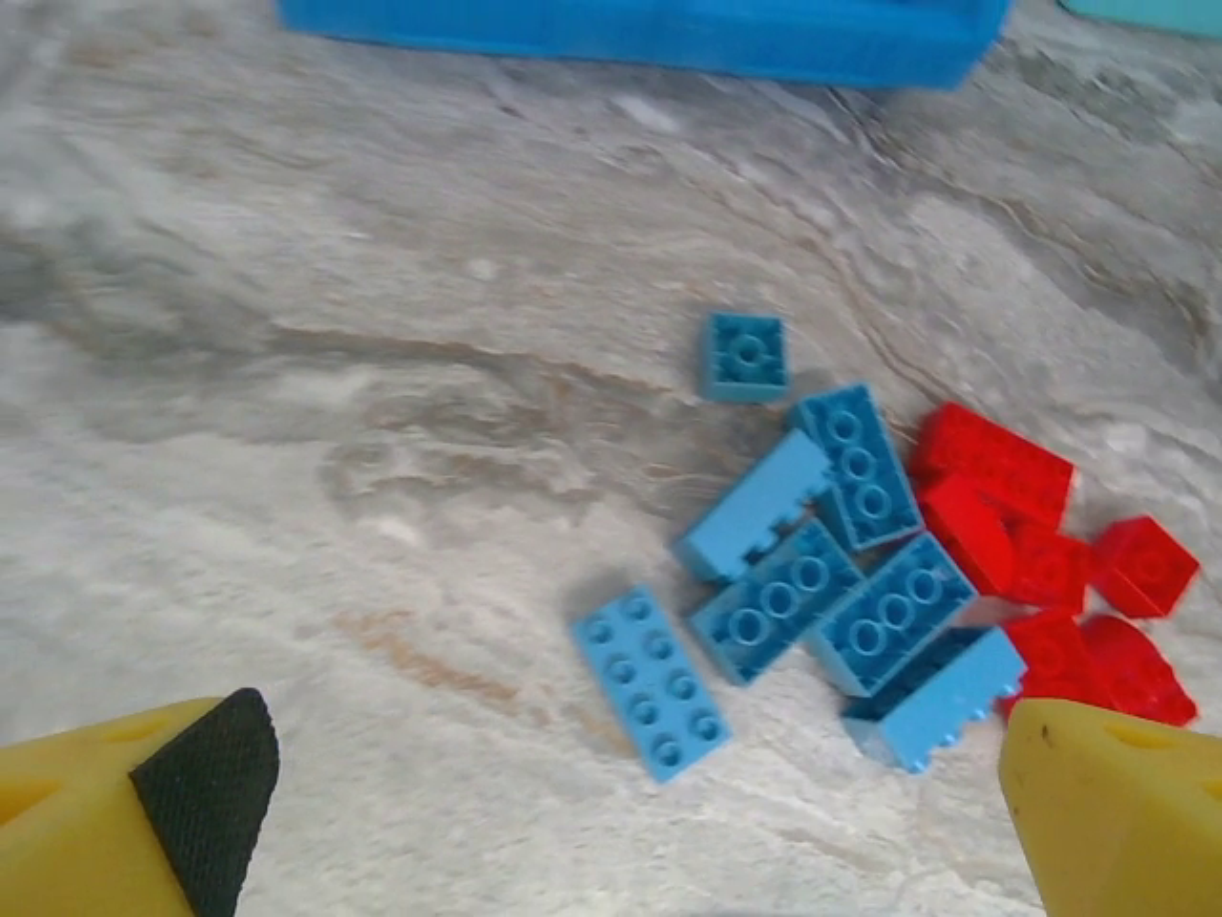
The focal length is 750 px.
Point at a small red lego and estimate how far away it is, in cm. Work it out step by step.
Pixel: (961, 520)
Opposite edges: (932, 481), (1010, 580)
Apparent size = sqrt((1010 - 932)^2 + (580 - 481)^2) = 126 px
Real size ≈ 4.8 cm
Depth = focal length * real size / apparent size = 750 * 4.8 / 126 = 28.6 cm
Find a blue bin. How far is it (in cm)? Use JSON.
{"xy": [837, 42], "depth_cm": 33.2}
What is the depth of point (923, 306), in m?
0.350
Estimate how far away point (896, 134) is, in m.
0.375
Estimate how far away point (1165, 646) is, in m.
0.326
